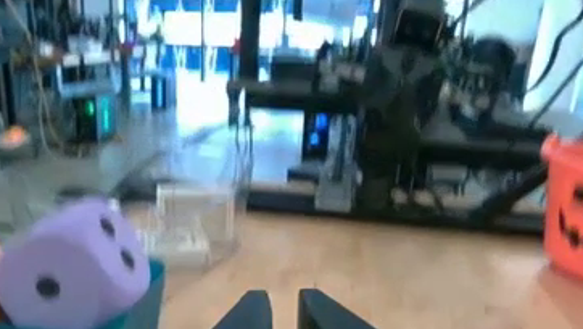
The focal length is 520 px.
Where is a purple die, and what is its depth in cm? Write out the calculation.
Position in the image: (71, 271)
Edges: (5, 312), (136, 232)
Span in the image = √((136 − 5)² + (312 − 232)²) = 153 px
Real span ≈ 10.5 cm
Depth = focal length × real span / span in the image = 520 × 10.5 / 153 = 35.7 cm
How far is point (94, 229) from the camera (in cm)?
35.3
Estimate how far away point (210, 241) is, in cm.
63.6
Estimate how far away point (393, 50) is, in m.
0.529
